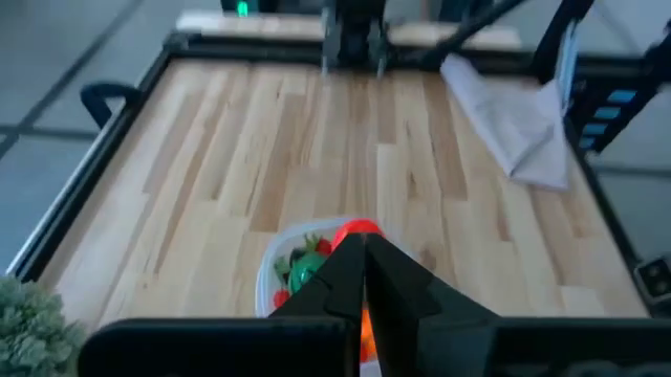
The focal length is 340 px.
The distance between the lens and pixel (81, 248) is 16.8 in.
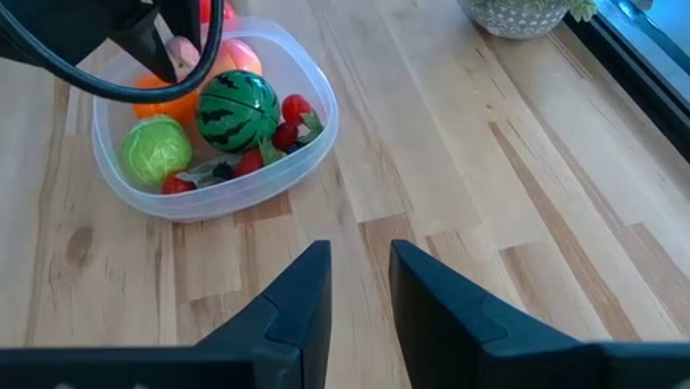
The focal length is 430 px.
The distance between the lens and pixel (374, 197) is 13.0 in.
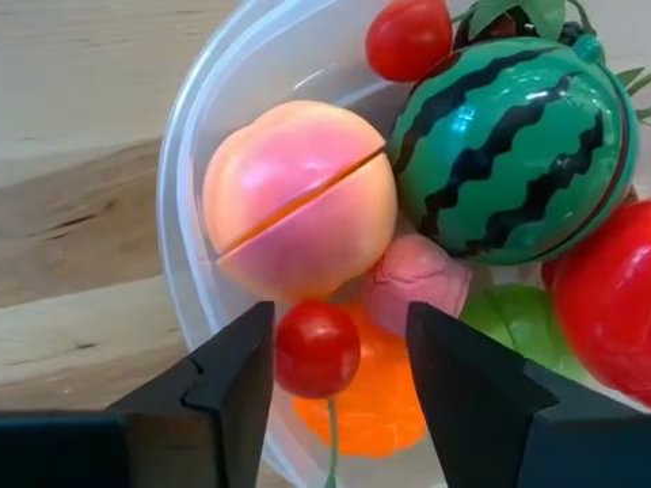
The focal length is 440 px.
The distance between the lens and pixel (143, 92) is 5.1 in.
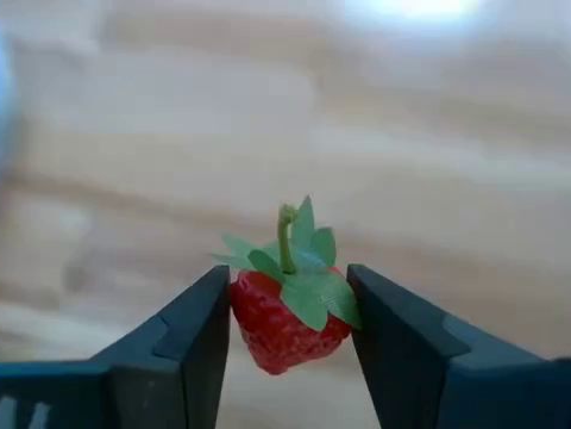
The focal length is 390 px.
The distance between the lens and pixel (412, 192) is 6.4 in.
